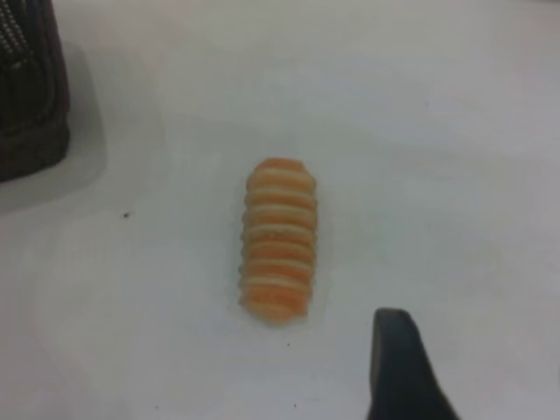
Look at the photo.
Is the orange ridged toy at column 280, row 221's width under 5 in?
yep
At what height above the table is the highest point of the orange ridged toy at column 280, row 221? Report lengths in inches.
approx. 1.7 in
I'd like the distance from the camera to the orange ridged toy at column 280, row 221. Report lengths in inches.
approx. 17.1 in
